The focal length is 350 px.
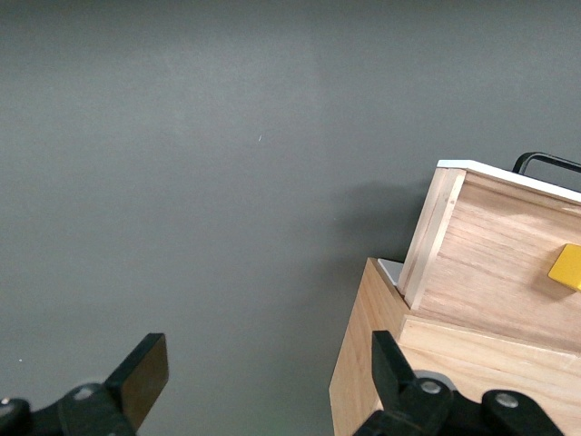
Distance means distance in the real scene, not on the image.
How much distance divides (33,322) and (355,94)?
66.3 cm

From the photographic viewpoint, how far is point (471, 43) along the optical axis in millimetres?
497

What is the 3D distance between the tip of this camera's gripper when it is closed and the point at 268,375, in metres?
0.510

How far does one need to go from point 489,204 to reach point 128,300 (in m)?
0.572

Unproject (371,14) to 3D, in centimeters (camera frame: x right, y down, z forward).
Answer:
(11.0, -29.2, 49.0)

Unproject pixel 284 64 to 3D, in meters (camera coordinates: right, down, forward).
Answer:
(-0.013, -0.227, 0.507)

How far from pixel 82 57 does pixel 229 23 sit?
22.2 cm

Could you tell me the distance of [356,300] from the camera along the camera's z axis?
1.917ft

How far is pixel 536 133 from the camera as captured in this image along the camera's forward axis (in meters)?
0.523

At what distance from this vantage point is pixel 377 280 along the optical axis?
49.8 centimetres

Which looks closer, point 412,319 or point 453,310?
point 412,319

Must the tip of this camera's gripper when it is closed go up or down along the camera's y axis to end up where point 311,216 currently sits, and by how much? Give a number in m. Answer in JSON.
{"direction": "up", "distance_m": 0.071}

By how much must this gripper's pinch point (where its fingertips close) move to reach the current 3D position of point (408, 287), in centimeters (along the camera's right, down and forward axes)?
(14.9, 1.6, 25.6)

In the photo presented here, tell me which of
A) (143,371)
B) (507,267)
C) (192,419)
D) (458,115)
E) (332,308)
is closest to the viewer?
(143,371)

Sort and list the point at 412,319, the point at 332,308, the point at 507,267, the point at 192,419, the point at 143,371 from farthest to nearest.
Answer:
the point at 192,419 > the point at 332,308 > the point at 507,267 > the point at 412,319 > the point at 143,371

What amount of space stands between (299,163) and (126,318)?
39.8 centimetres

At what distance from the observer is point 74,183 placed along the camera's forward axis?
21.75 inches

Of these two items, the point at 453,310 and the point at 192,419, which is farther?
the point at 192,419

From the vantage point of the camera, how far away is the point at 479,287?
1.494 ft

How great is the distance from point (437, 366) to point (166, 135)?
0.477m

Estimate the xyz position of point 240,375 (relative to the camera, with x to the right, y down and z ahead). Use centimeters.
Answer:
(-9.5, 27.5, 62.8)

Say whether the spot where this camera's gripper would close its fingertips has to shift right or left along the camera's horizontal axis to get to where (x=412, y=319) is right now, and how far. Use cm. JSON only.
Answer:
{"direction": "right", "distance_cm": 13.6}

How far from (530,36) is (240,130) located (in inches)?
17.13

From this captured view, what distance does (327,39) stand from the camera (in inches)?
19.63

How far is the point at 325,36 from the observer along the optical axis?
1.633 feet

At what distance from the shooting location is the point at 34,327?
0.613m

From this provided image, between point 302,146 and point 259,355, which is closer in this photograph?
point 302,146
